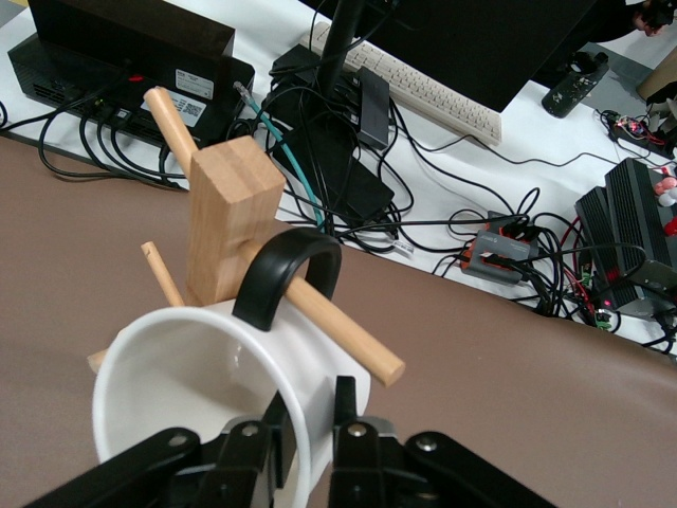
(1) Depth check: is the spot at pixel (x=70, y=69) in front of the wooden rack at pixel (x=234, y=212) from the camera's point of view? True or false? (Use absent if it's out of view.)
Solution: False
(2) Point to the cup. (Use absent if it's out of view.)
Solution: (x=202, y=370)
